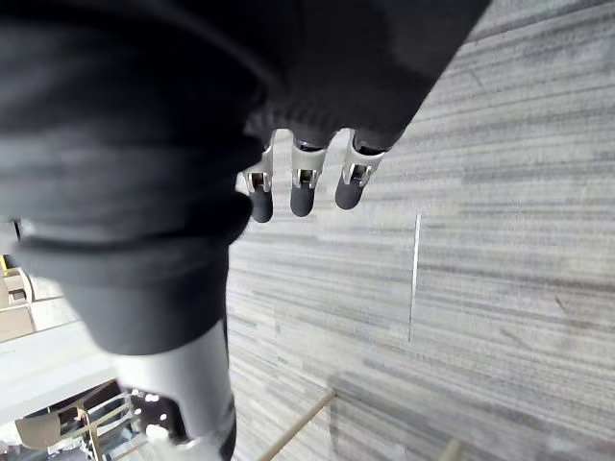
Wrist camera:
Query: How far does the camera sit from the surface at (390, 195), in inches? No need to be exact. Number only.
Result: 27
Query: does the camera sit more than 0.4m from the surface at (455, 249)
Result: Yes.
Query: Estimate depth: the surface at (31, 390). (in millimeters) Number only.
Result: 1723
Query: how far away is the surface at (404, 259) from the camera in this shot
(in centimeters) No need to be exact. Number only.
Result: 70
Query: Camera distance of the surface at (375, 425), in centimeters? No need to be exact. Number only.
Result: 87
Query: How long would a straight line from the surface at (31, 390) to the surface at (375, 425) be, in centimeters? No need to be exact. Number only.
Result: 205
